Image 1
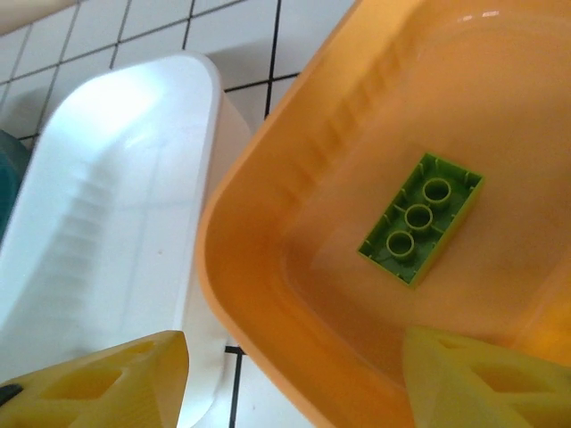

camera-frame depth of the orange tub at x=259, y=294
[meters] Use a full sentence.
Seen from the camera, the orange tub at x=259, y=294 lies at a depth of 0.190 metres.
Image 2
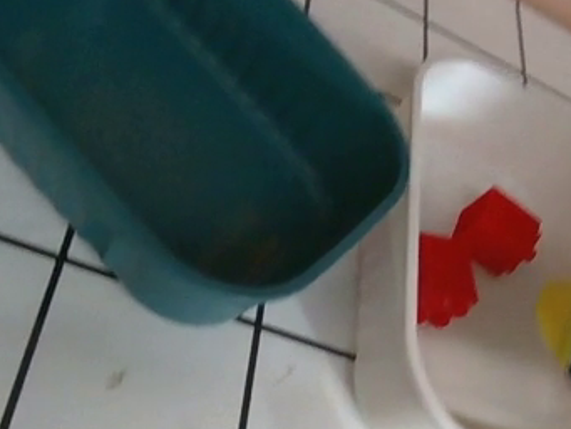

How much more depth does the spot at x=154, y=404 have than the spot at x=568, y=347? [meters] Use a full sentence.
Behind the spot at x=568, y=347, at a greater camera distance, sits the spot at x=154, y=404, by 0.047 metres.
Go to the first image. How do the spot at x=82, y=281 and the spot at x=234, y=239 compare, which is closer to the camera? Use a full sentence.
Comparing how far the spot at x=82, y=281 and the spot at x=234, y=239 are from the camera, the nearer is the spot at x=234, y=239.
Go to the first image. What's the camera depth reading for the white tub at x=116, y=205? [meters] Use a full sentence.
In camera coordinates, the white tub at x=116, y=205 has a depth of 0.298 metres.
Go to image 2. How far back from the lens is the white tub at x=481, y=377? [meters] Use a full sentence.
In camera coordinates, the white tub at x=481, y=377 has a depth of 0.373 metres.
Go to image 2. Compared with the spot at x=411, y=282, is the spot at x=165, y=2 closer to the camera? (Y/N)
N
